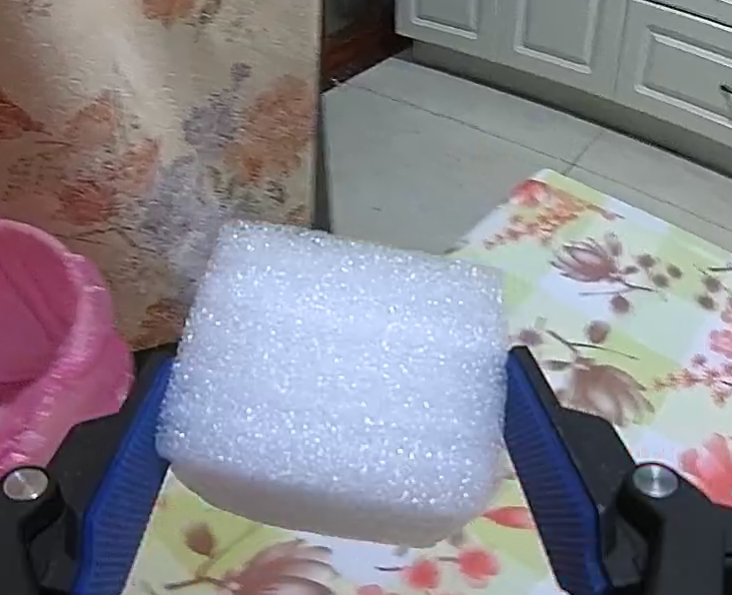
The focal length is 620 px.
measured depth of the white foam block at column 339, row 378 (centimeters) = 11.1
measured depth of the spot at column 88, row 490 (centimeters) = 7.6
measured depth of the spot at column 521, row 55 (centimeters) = 168.4
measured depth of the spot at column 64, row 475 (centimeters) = 7.9
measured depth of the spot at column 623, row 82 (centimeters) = 152.4
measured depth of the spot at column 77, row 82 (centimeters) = 37.7
